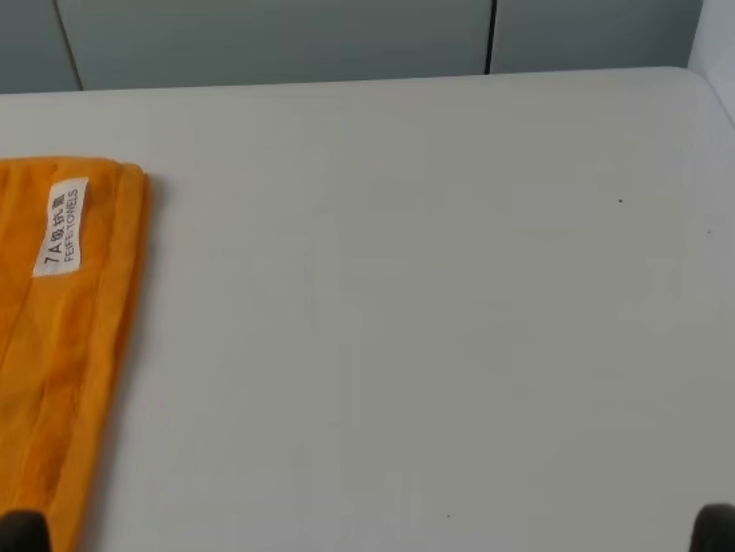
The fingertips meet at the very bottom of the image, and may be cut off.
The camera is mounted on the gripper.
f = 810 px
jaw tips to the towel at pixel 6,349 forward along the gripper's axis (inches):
12.5
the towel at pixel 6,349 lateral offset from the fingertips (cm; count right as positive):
-17.8
